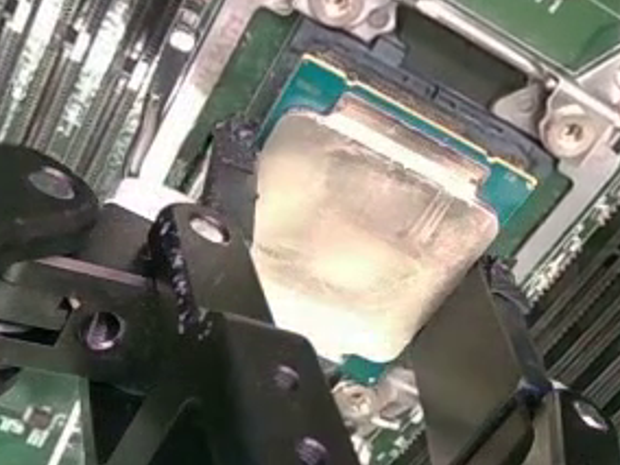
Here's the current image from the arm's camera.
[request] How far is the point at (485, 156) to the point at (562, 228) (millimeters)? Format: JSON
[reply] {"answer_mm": 28}
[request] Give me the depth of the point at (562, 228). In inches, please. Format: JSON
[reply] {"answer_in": 6.5}
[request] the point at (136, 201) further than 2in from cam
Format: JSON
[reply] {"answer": true}
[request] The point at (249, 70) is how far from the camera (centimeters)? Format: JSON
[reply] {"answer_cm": 14.8}
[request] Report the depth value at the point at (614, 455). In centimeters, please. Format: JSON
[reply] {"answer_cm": 11.4}
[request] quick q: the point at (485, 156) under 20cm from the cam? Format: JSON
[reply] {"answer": true}
